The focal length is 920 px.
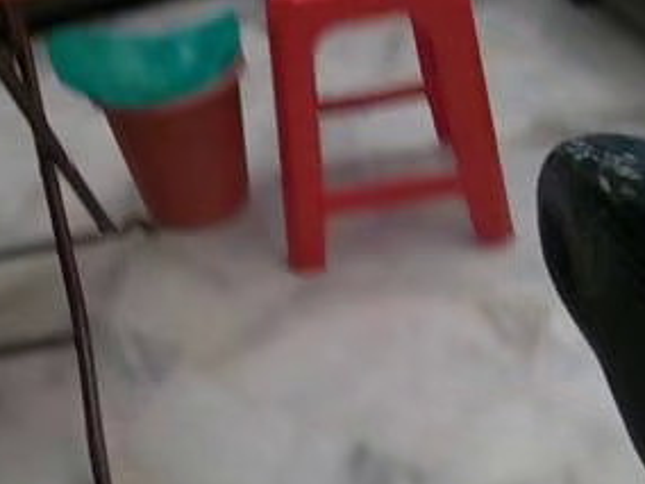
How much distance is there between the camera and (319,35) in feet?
4.025

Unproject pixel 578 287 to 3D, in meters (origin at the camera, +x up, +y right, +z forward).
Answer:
(-0.005, 0.026, 0.104)

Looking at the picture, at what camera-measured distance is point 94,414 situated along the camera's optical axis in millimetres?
1083

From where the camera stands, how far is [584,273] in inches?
3.92

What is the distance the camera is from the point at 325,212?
1.366 meters

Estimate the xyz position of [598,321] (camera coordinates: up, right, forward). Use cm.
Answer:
(-0.8, 2.8, 10.1)

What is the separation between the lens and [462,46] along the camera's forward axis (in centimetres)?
124.7

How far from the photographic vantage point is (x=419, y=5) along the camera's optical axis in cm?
121.4

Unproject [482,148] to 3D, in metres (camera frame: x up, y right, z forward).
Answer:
(0.132, 0.215, 1.324)

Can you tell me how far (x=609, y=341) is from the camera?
9.9 cm

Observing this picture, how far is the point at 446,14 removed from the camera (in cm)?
122.4

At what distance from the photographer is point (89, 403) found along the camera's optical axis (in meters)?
1.086
